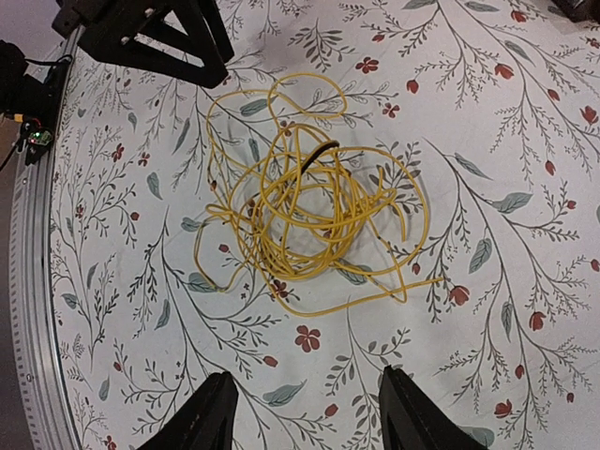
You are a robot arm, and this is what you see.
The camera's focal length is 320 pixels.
Question: How far in the gripper's pointing direction does the yellow coil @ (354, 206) lie beyond the fingertips?
(1) 4.5 inches
(2) 14.8 inches
(3) 8.2 inches
Answer: 1

Question: Identify whether the end effector should move up or down in the wrist image to point at the yellow coil.
(1) down
(2) up
Answer: 2

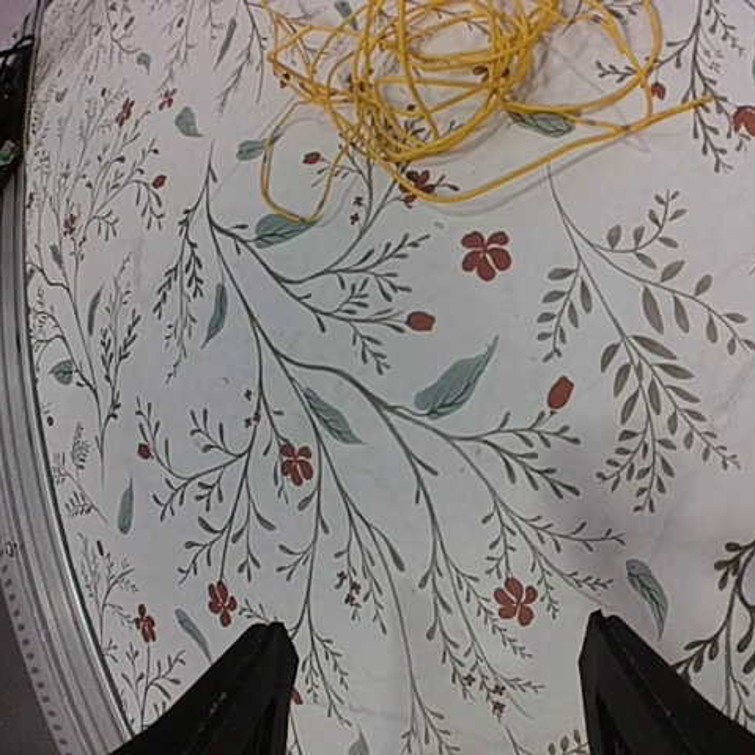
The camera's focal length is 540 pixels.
Question: How far in the gripper's pointing direction does the yellow coil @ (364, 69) lie beyond the fingertips?
(1) 9.7 inches
(2) 6.1 inches
Answer: 2

Question: Identify whether the end effector should move up or down in the wrist image to point at the yellow coil.
(1) up
(2) down
Answer: 1

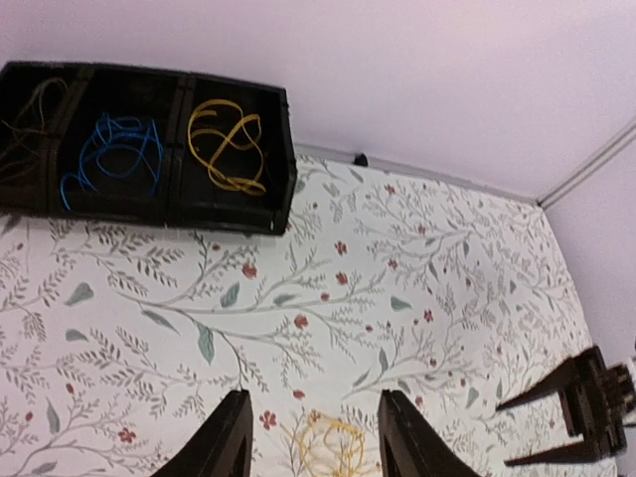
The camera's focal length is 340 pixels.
Question: How far in the gripper's pointing direction does the black bin @ (200, 204) lie beyond the fingertips?
(1) 14.1 inches
(2) 9.0 inches
Answer: 2

Question: Identify whether the end effector should move up or down in the wrist image to point at the black tray @ (23, 193).
(1) down
(2) up
Answer: 2

